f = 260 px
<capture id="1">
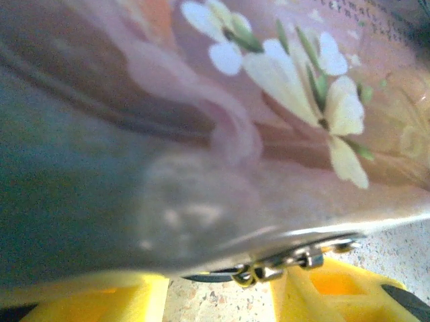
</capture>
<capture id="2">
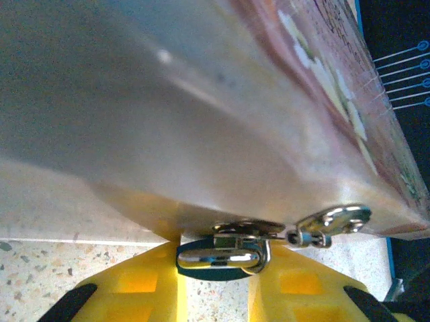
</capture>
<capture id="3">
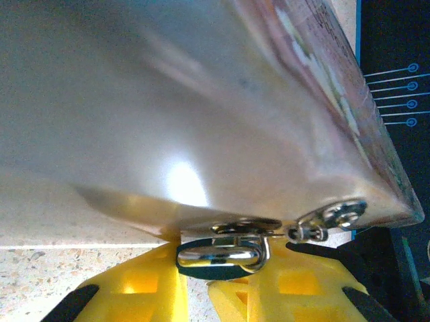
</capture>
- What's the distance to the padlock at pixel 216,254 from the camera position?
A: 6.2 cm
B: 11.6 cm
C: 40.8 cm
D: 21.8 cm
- A: 6.2 cm
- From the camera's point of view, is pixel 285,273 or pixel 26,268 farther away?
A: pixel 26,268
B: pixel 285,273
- A: pixel 26,268
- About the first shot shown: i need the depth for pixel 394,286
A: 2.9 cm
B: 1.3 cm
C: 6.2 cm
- C: 6.2 cm
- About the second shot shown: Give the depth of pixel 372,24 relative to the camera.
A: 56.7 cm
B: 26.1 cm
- A: 56.7 cm
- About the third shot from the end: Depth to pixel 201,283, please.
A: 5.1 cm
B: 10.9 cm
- B: 10.9 cm
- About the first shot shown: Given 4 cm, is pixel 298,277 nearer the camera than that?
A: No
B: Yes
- A: No
